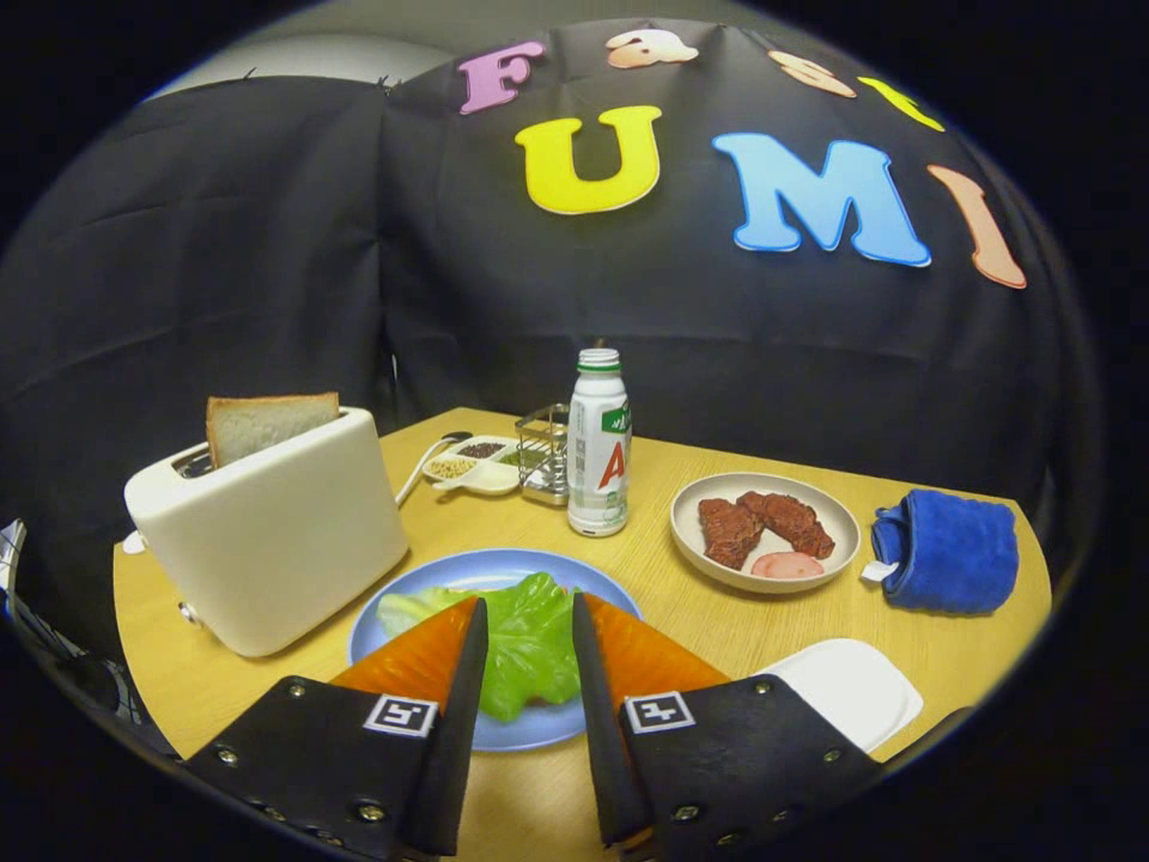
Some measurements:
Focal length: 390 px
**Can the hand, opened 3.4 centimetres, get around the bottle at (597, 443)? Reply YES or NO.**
NO

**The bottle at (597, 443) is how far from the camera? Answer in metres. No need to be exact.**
Estimated at 0.35 metres.

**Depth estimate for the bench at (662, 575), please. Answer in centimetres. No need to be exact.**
It's roughly 32 centimetres from the lens.

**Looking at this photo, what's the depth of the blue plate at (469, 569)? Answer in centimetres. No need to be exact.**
31 centimetres or so.

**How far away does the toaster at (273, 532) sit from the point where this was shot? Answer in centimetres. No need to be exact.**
22 centimetres or so.

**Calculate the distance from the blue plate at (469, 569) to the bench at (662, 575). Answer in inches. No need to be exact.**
They're about 7 inches apart.

